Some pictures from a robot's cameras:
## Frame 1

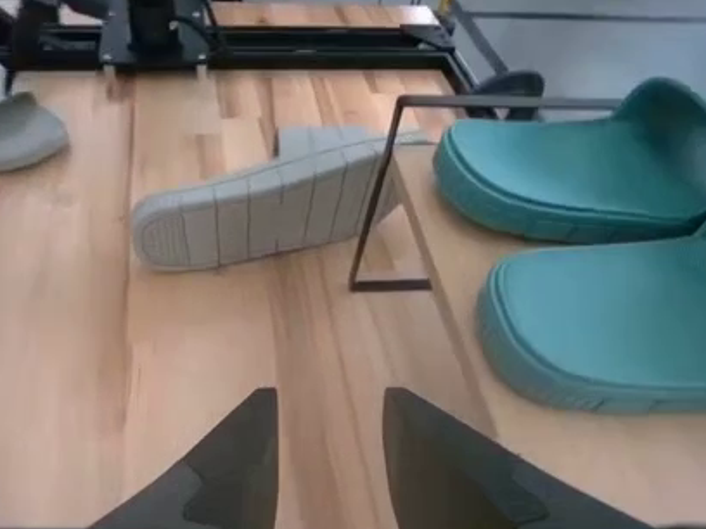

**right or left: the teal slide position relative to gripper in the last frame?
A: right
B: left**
A

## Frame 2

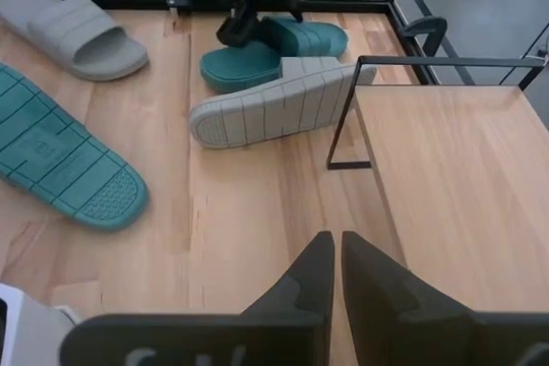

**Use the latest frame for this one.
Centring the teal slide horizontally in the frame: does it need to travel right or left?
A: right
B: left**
A

